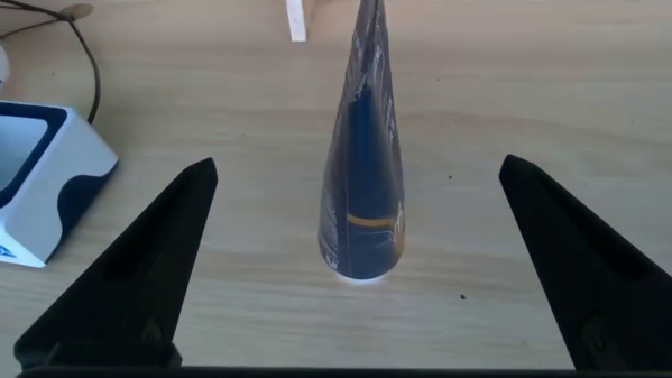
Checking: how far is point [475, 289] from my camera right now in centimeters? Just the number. 26.2
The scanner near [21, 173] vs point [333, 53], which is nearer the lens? scanner near [21, 173]
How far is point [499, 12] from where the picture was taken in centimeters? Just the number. 44.0
